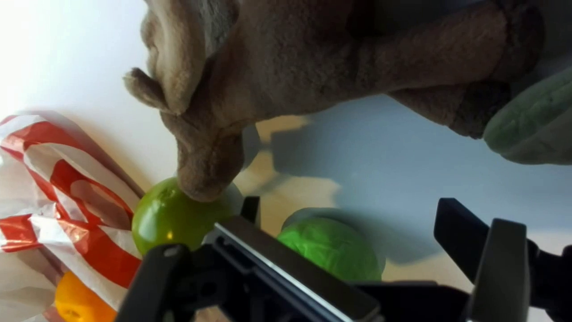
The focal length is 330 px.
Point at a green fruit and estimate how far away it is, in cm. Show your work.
Pixel: (173, 219)
Edge pixels: (133, 218), (231, 209)
Span in the image = √((231 − 133)² + (218 − 209)²) = 98 px
Real span ≈ 6.5 cm
Depth = focal length × real span / span in the image = 330 × 6.5 / 98 = 21.9 cm
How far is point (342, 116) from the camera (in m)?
0.189
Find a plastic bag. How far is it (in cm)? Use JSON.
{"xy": [68, 202], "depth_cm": 26.7}
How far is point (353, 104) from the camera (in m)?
0.183
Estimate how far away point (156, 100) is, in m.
0.152
